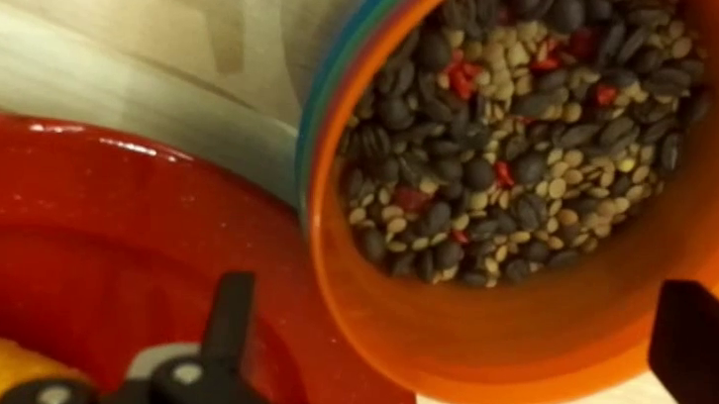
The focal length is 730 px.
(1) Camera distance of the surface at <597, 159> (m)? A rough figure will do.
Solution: The surface at <597, 159> appears at a camera distance of 0.23 m.
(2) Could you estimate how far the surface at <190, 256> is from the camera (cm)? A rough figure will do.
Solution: From the viewpoint of this photo, the surface at <190, 256> is 22 cm away.
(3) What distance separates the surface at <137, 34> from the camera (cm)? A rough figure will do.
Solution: Along the camera's viewing axis, the surface at <137, 34> is 19 cm out.
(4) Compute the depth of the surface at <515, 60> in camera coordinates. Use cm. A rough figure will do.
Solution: From where the picture was taken, the surface at <515, 60> is about 21 cm away.
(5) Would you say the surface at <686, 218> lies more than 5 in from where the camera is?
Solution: yep
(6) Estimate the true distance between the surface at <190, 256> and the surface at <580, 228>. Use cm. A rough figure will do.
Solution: The direct distance between the surface at <190, 256> and the surface at <580, 228> works out to 12 cm.
